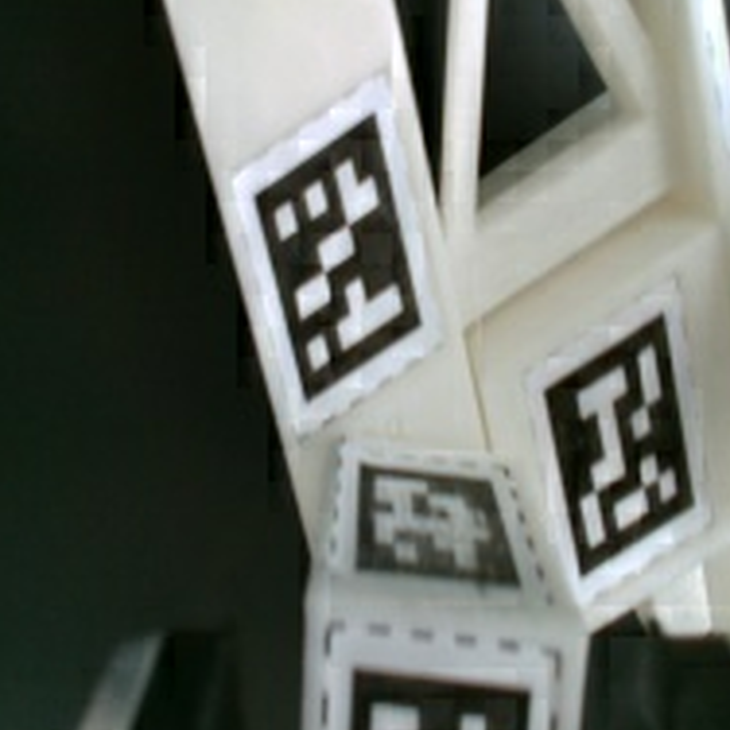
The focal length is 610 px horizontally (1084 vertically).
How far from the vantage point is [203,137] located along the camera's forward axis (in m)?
0.087

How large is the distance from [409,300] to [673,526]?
0.046 m

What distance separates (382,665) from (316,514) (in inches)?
1.26

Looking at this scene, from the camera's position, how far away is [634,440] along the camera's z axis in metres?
0.092

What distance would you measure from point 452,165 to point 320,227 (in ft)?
0.069

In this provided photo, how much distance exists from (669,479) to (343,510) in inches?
2.06

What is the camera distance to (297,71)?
0.278 ft

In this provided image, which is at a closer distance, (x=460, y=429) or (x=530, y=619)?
(x=530, y=619)

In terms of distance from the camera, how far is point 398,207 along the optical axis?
87 millimetres

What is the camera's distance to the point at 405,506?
0.079 m

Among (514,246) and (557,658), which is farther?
(514,246)

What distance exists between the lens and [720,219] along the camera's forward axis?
86 millimetres

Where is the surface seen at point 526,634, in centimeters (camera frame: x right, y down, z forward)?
(1.7, 1.6, 6.4)

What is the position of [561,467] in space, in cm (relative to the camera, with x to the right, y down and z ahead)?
(3.0, 0.9, 9.3)

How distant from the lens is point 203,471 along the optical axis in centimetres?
15.4

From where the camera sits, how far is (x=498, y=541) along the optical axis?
7.5cm

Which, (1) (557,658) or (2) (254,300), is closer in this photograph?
(1) (557,658)

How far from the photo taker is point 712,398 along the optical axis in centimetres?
9.0

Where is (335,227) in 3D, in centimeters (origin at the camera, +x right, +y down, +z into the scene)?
(-0.4, -1.1, 8.8)

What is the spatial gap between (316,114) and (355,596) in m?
0.040

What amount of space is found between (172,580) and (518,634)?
115 millimetres
